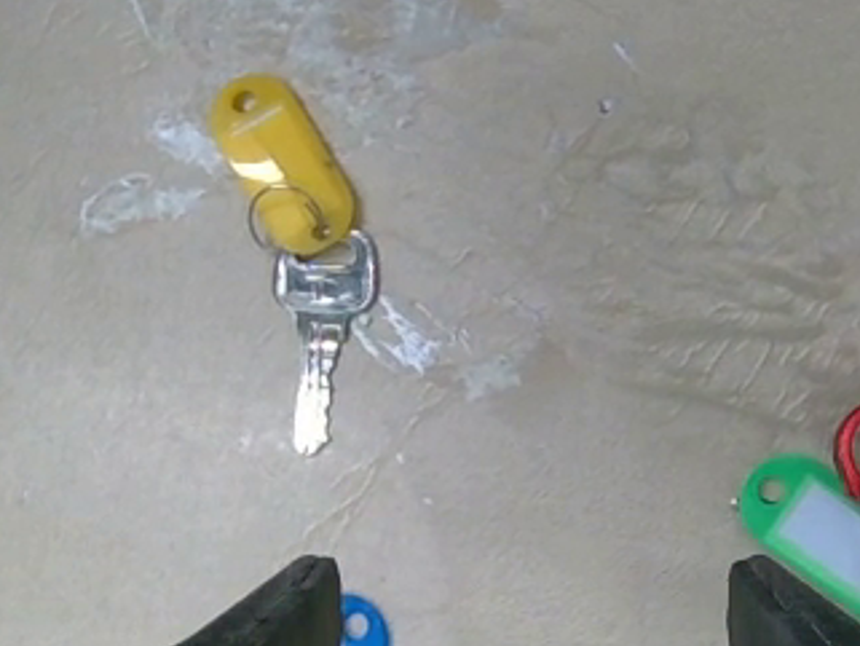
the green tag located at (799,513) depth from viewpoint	23 centimetres
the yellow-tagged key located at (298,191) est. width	2 centimetres
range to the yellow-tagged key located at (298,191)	24 centimetres
